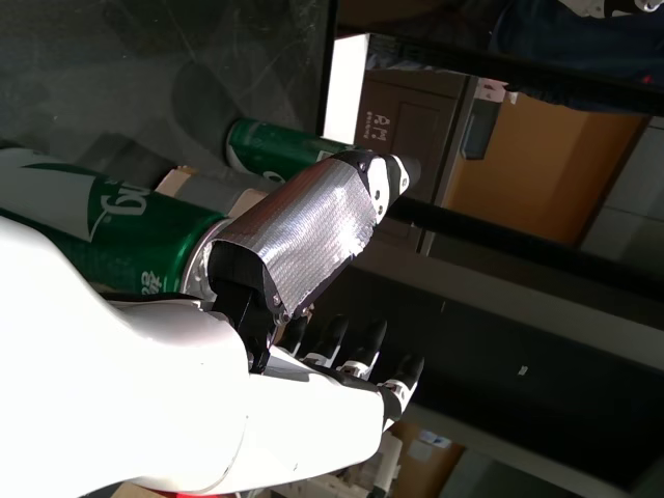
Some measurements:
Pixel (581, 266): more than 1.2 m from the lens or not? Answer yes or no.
no
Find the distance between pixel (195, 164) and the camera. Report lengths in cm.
~34.2 cm
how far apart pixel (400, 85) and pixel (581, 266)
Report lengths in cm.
~137.1 cm
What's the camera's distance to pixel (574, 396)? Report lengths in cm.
~241.9 cm
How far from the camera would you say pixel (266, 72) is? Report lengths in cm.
~40.1 cm
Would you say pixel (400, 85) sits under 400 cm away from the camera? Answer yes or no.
yes
